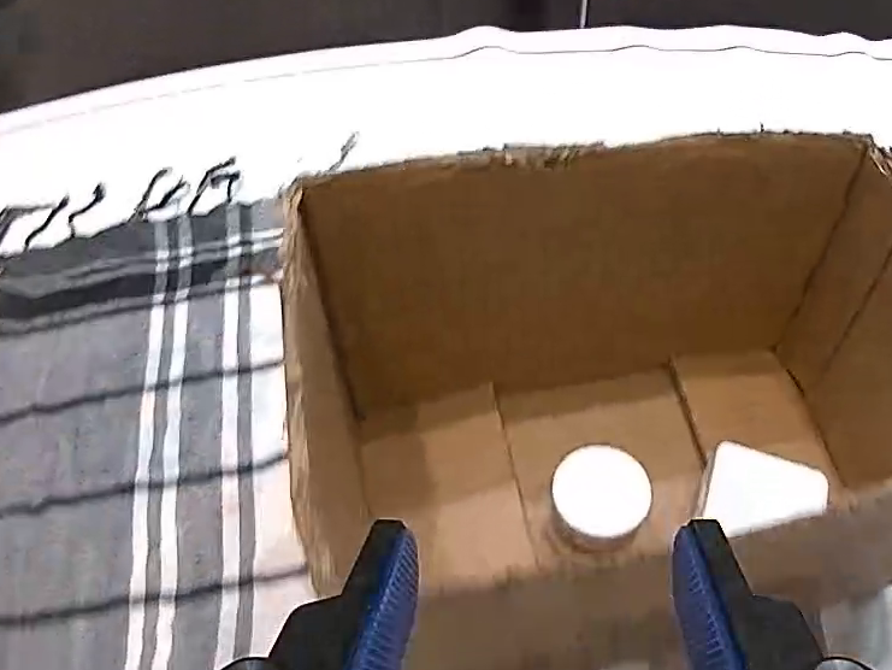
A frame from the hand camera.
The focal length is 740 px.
Does hugging the left side of the frame give less or more clearance from the white-lidded jar than hugging the right side?

More.

Which vertical line of a 3x3 composition grid lies closer to the white-lidded jar: right or left?

Right.

